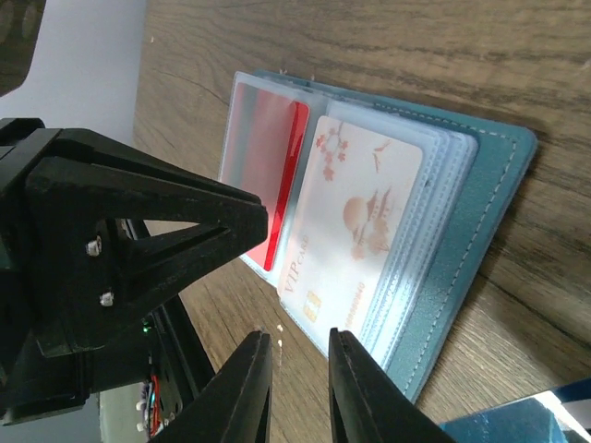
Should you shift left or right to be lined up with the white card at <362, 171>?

Right

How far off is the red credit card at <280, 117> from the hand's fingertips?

10.7 cm

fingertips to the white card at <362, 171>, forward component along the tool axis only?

5.1 cm

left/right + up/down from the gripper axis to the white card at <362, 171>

2.2 cm right and 3.4 cm up

